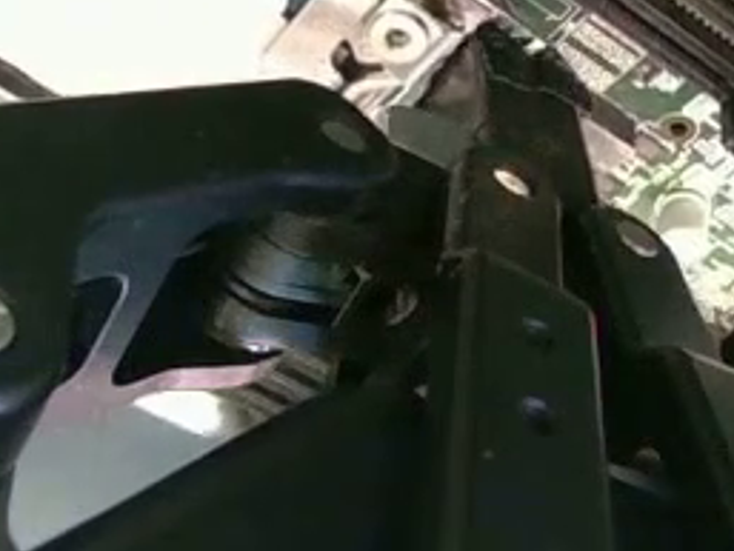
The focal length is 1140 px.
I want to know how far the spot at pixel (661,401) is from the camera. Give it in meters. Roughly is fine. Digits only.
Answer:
0.10
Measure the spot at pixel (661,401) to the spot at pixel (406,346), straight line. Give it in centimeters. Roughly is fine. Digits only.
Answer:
2
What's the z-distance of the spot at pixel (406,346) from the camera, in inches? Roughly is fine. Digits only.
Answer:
4
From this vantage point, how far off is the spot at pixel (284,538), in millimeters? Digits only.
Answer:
75
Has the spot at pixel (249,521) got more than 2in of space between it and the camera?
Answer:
Yes.
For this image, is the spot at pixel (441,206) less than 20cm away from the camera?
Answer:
Yes.
